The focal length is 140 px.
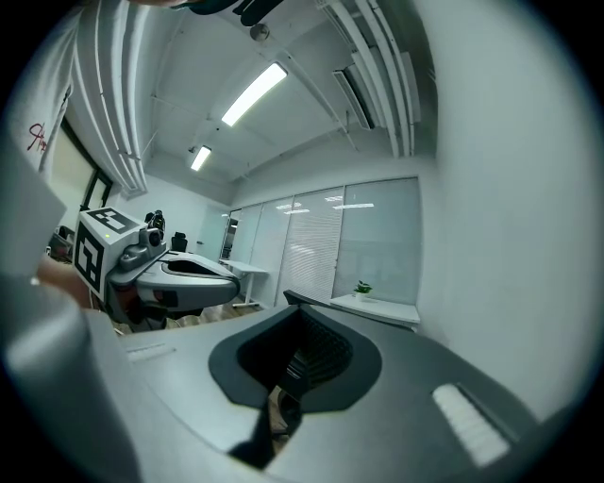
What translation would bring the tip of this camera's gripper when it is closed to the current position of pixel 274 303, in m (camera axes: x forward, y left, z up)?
(2.477, 0.551, -1.193)

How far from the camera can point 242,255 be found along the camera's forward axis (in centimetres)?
359.7

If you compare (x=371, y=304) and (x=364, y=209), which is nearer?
(x=371, y=304)

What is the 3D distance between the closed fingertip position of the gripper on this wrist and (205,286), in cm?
8.1

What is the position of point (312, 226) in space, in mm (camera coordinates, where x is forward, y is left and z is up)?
(2432, -167, 203)

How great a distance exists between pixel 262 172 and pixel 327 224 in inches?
111.29

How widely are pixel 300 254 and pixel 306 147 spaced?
7.750 ft

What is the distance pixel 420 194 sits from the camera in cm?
150.2

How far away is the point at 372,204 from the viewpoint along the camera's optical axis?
189.7 centimetres

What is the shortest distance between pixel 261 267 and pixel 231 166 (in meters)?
3.055

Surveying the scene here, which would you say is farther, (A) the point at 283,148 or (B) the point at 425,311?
(A) the point at 283,148

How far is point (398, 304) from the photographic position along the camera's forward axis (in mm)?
1422

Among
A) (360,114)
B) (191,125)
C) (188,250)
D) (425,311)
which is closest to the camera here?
(425,311)

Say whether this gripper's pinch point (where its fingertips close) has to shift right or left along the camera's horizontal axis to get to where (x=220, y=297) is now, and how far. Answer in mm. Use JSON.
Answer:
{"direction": "left", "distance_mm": 71}

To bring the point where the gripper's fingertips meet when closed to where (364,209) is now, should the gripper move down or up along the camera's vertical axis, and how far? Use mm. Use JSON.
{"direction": "up", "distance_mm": 470}

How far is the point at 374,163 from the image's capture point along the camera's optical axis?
196.1cm

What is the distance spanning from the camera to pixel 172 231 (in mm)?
3207

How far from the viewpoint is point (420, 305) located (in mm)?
1260

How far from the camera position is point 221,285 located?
11.7 cm

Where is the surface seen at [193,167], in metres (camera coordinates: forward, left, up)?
(2.839, 2.729, 1.785)

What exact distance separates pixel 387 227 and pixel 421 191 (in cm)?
67.7

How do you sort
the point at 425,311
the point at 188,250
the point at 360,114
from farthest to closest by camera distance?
the point at 188,250, the point at 360,114, the point at 425,311

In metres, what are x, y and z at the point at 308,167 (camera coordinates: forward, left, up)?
(2.796, -0.104, 1.489)

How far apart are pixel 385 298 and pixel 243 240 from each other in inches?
135.93

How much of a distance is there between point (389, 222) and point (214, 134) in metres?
3.796

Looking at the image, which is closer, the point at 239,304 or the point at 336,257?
the point at 336,257

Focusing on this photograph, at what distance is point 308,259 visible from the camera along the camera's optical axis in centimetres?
234.5
